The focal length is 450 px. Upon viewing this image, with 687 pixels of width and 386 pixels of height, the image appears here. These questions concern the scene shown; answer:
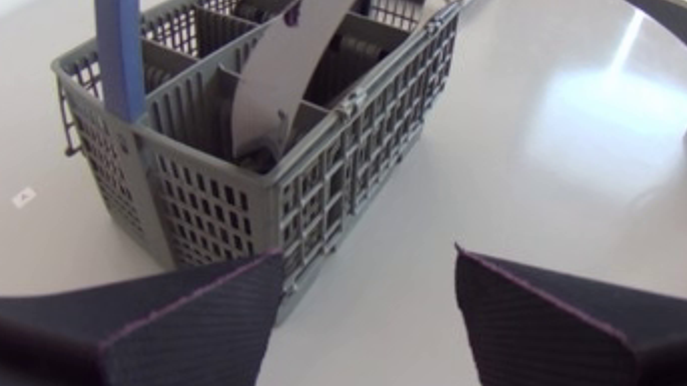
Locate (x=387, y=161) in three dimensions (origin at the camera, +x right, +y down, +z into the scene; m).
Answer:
(0.026, -0.019, 0.268)

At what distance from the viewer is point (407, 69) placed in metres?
0.236

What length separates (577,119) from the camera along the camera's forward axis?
1.345 ft

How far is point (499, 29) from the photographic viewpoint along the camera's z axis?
1.775 feet

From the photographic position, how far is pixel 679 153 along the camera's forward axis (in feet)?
1.279

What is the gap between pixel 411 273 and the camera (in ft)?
0.904

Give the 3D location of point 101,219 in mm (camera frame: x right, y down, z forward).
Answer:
(-165, 21, 279)

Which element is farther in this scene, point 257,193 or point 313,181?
point 313,181

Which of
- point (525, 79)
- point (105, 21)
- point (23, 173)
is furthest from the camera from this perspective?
point (525, 79)

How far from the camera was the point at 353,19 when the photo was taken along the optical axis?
27.3 centimetres

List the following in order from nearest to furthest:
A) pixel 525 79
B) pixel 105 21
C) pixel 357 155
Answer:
pixel 105 21, pixel 357 155, pixel 525 79

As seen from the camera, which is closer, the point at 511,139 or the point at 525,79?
the point at 511,139

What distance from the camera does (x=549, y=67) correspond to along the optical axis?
48.2 centimetres

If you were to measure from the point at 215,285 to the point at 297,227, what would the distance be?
118 mm

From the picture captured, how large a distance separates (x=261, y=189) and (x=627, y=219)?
1.002 ft

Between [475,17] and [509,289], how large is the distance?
56.6 cm

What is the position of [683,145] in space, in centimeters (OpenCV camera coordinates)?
(37.8, -4.3, 40.2)

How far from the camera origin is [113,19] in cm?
13.9

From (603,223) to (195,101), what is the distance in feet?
0.993

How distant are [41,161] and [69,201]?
0.061 meters

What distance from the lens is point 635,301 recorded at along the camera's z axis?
54mm

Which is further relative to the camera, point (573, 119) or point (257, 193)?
point (573, 119)

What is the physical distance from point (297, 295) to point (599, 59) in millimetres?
517
